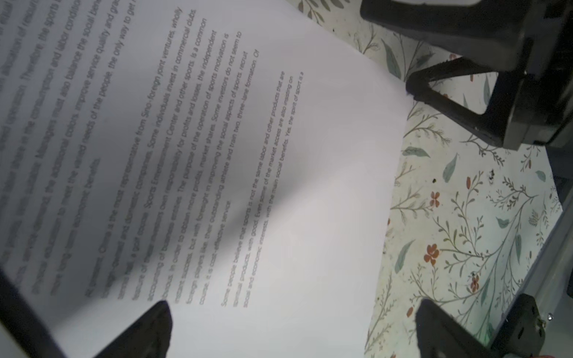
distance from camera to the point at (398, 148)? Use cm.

20.3

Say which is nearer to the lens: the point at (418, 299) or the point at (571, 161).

point at (418, 299)

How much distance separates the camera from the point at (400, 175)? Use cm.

20.4

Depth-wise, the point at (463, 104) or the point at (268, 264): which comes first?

point at (268, 264)

